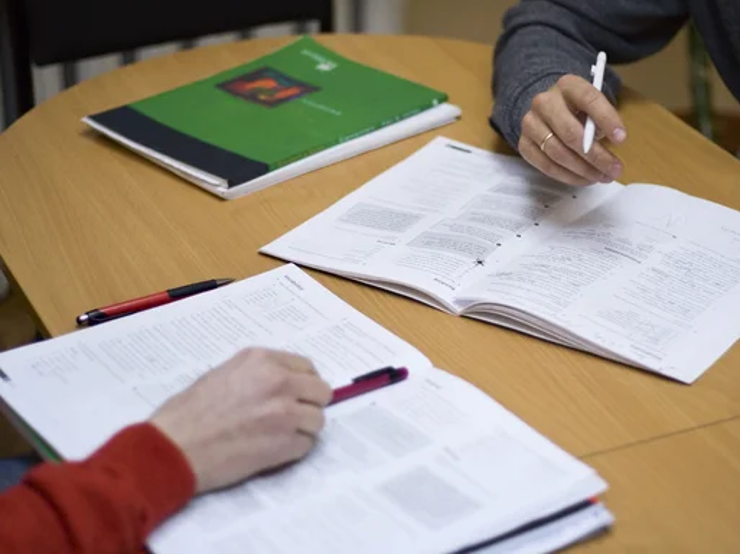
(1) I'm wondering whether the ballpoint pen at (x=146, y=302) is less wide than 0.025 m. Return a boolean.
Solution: True
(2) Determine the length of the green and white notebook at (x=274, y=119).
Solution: About 0.34 m.
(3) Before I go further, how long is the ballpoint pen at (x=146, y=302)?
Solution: About 0.12 m.
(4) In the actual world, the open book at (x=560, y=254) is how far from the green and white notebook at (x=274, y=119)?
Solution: About 0.35 m.
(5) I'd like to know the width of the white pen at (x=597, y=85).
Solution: About 0.01 m.
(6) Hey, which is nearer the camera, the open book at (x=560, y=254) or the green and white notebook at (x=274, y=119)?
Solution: The open book.
